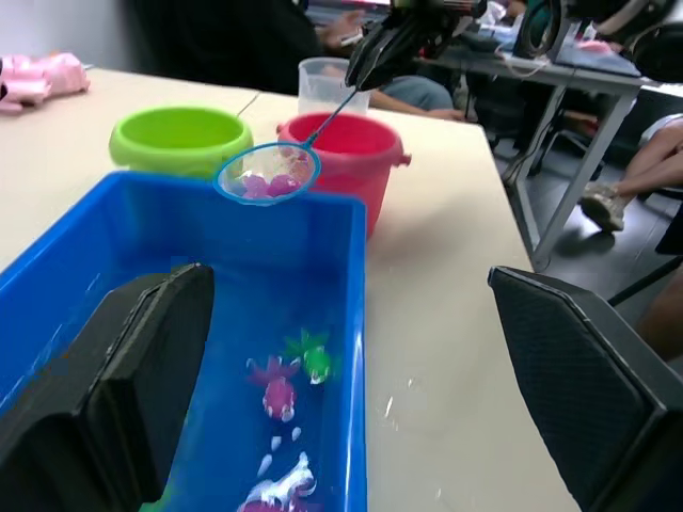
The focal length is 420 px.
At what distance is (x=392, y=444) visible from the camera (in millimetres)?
249

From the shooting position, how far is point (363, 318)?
23.0 cm

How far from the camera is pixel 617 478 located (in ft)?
0.20

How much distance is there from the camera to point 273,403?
0.24 metres

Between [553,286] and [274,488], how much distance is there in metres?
0.19

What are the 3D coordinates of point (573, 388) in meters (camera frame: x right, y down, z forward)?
(0.040, 0.023, 0.070)

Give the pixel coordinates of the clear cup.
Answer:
(332, 85)

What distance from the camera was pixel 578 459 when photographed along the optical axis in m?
0.07

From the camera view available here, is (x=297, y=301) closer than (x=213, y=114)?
Yes

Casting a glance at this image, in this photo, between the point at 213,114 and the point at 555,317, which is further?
the point at 213,114

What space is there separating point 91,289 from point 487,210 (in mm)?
427

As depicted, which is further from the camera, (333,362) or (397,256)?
(397,256)

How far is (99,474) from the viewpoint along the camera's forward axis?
5.8cm

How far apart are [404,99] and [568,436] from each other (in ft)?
3.25

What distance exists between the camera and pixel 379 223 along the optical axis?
453mm

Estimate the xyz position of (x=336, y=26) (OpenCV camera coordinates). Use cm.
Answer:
(0.1, -59.6, 107.7)

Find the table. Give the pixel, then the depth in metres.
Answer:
(470, 244), 0.449 metres

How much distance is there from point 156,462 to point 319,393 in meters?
0.20

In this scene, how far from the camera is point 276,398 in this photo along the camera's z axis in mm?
242
